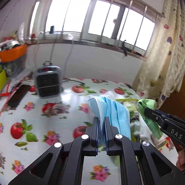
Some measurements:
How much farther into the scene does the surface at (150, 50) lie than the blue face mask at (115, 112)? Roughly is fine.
17 in

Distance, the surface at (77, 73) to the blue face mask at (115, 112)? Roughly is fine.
23 in

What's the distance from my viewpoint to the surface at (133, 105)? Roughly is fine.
13 in

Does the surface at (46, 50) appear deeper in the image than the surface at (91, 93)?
yes

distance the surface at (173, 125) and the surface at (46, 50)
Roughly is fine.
28 in

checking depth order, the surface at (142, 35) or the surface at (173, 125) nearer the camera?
the surface at (173, 125)

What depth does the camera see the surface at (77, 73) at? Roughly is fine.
26 in

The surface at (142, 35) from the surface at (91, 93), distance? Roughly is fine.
27 in

